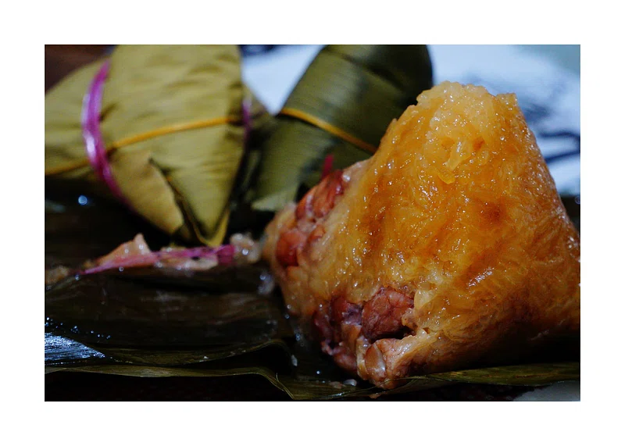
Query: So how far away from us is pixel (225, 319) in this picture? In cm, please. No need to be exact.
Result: 21 cm
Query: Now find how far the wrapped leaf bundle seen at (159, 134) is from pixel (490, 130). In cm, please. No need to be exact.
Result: 11 cm
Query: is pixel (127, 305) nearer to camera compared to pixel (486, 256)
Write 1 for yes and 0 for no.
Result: 0
